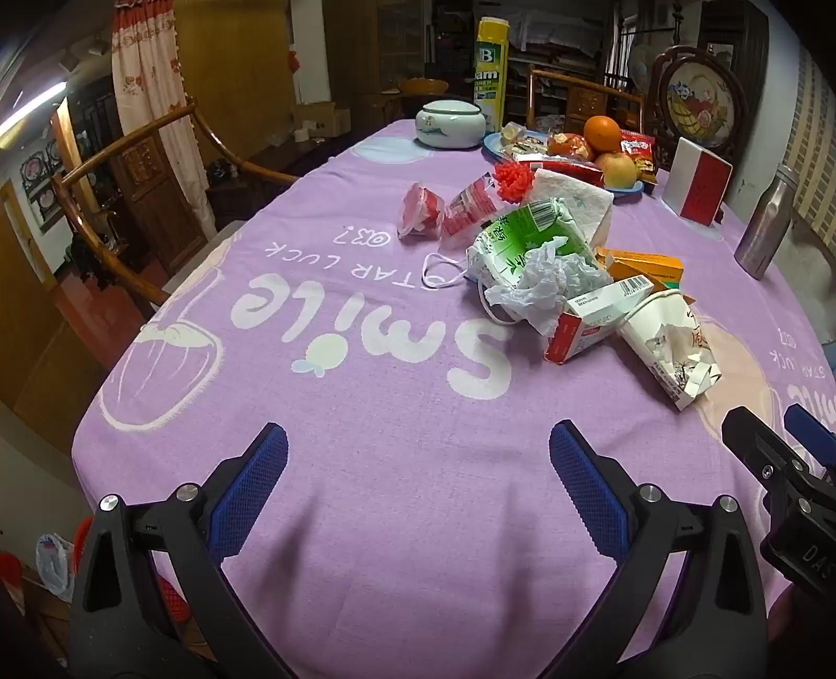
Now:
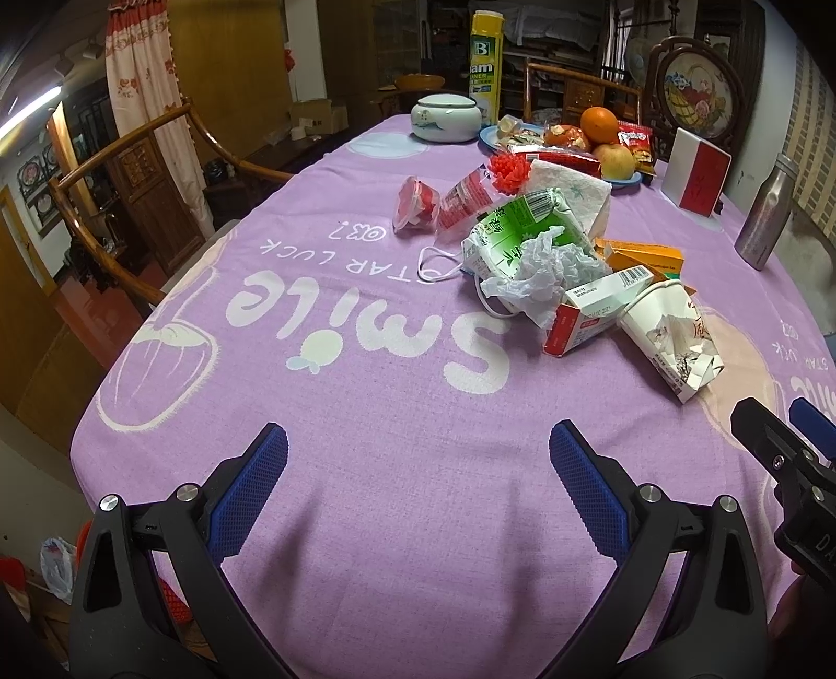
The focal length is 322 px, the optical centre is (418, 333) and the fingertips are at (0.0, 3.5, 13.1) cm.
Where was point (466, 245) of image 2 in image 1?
[470, 253]
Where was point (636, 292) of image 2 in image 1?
[636, 301]
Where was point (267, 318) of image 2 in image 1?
[272, 321]
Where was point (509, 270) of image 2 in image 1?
[513, 278]
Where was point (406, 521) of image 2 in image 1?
[408, 523]
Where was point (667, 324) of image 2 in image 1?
[666, 333]
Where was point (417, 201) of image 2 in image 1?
[422, 207]
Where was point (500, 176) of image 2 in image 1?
[505, 184]
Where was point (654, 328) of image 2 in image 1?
[653, 337]
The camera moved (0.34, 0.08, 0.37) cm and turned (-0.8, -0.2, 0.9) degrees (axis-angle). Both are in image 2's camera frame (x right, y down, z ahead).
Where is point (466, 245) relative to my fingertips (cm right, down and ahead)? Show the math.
Same point in image 1: (470, 253)
Lens distortion: small
Corrected for the turn = (470, 253) rotated by (0.8, 0.2, -0.9) degrees = (470, 247)
Parallax in x = 470 - 466 = 4 px, too small to triangulate
Estimated depth ≈ 22.4 cm
Right of the camera ≈ 3.4 cm
Down from the camera ≈ -6.4 cm
Offset = (right, down, depth) - fingertips = (3.4, -6.4, 22.4) - (0.0, 3.5, 13.1) = (3.4, -9.9, 9.3) cm
Between the fingers? no
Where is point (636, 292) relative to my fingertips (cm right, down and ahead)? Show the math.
Same point in image 1: (636, 301)
Lens distortion: too large to triangulate
Estimated depth ≈ 20.0 cm
Right of the camera ≈ 16.3 cm
Down from the camera ≈ -3.1 cm
Offset = (right, down, depth) - fingertips = (16.3, -3.1, 20.0) - (0.0, 3.5, 13.1) = (16.3, -6.6, 6.9) cm
Between the fingers? no
